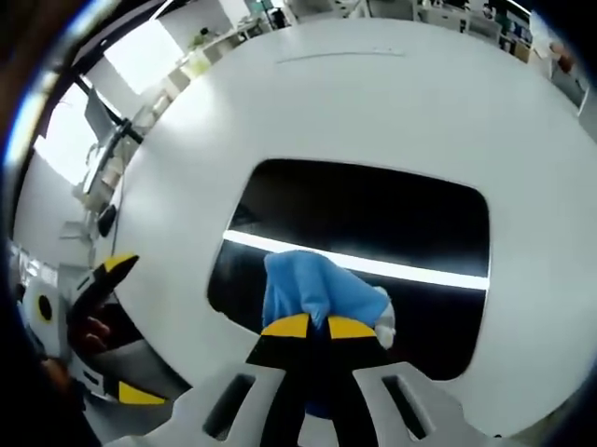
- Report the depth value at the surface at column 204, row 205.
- 8.1 in.
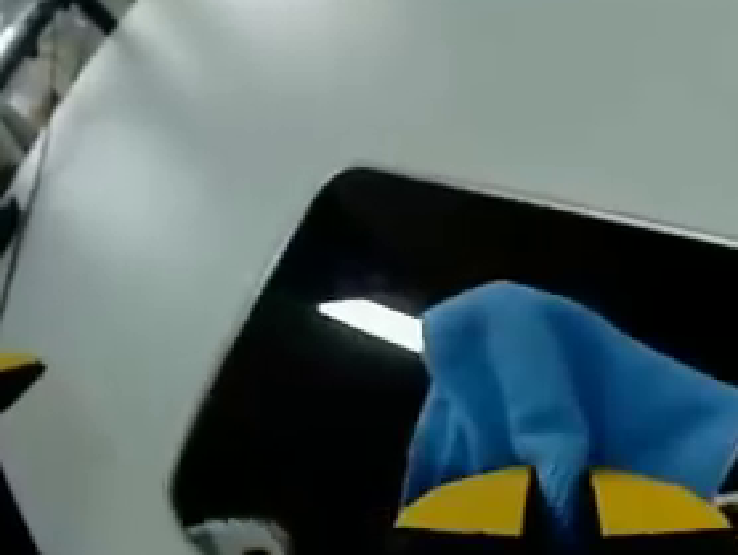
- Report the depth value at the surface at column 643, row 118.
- 6.5 in.
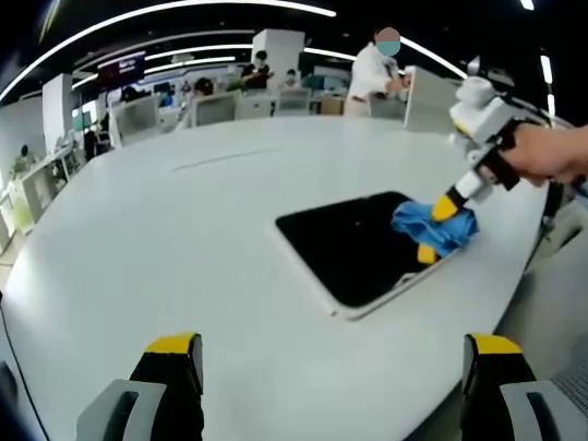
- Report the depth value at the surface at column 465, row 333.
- 5.9 in.
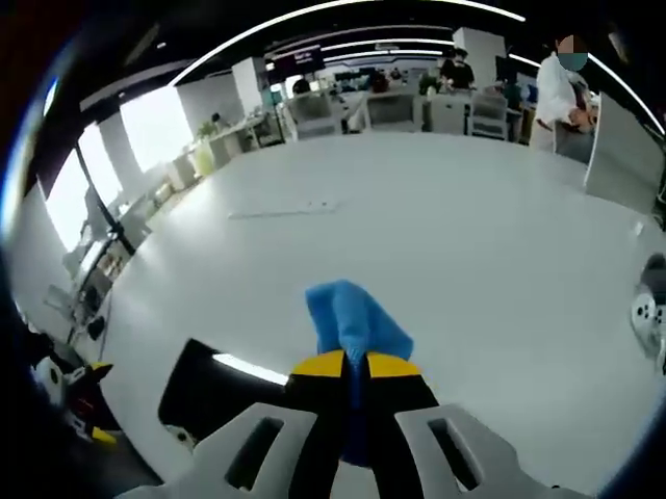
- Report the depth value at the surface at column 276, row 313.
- 11.2 in.
